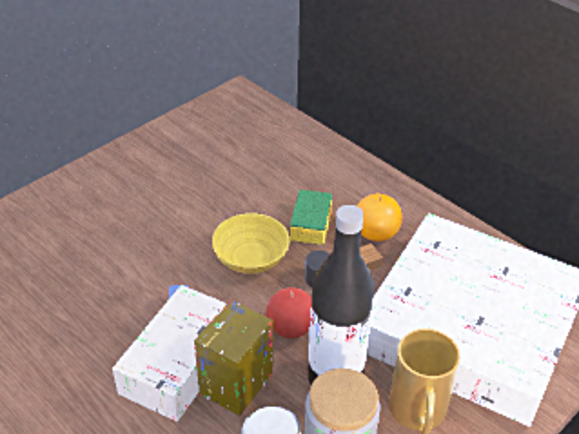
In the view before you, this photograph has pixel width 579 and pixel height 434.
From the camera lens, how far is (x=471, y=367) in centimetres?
106.4

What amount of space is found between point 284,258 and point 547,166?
502mm

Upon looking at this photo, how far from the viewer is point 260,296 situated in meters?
1.230

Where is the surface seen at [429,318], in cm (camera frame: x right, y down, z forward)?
(19.0, 13.9, 112.3)

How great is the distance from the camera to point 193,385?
1.079 meters

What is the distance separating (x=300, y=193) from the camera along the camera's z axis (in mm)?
1345

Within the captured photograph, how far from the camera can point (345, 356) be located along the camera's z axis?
3.407 ft

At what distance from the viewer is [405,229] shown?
1.340 metres

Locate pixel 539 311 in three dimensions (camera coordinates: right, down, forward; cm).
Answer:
(34.6, 13.0, 113.6)

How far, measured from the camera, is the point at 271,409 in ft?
3.096

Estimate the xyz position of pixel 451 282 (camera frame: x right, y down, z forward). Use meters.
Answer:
(0.230, 0.093, 1.173)

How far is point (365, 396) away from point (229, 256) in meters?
0.411

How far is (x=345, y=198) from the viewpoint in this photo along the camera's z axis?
4.570ft

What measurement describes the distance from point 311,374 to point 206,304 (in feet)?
0.575

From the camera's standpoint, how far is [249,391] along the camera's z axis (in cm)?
107.3

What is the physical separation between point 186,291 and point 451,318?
36.8 centimetres
